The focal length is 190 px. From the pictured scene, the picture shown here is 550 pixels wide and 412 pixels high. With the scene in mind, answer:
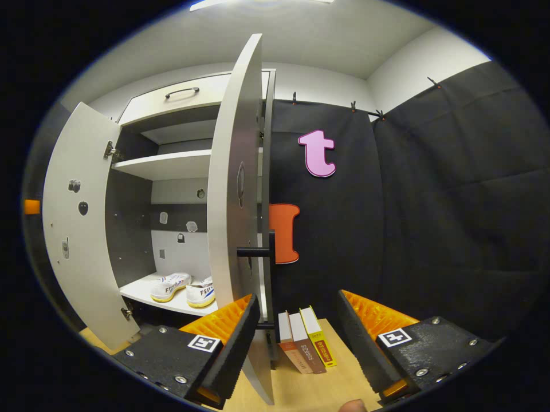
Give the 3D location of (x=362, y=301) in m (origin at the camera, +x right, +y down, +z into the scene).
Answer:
(0.061, 0.077, 0.102)

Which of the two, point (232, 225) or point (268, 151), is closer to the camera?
point (232, 225)

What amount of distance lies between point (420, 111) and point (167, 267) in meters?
1.434

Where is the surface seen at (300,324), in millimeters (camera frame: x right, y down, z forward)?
(60, 359, 391)

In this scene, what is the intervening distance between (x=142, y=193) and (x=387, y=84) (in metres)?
2.059

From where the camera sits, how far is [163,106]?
381 mm

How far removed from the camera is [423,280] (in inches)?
20.55

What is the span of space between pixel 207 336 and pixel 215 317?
0.070 ft

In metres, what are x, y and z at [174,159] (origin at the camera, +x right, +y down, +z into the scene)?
(-0.273, -0.142, 0.425)

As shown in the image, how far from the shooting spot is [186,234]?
655mm

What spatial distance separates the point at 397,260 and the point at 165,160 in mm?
1021

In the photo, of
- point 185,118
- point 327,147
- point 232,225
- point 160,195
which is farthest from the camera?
point 327,147

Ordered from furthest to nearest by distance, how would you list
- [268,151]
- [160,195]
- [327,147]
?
[327,147] → [160,195] → [268,151]

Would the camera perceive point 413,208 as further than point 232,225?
Yes

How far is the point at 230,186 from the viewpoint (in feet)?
0.427

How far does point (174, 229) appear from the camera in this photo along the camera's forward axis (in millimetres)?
651

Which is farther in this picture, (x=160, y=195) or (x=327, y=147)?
(x=327, y=147)

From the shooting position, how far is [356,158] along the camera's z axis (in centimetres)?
84.8

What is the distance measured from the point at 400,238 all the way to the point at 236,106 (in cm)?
88.9

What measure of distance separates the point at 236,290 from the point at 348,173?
0.846 m

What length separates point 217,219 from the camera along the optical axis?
12.0cm

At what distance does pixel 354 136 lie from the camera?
864 mm

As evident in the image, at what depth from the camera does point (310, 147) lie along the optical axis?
828mm
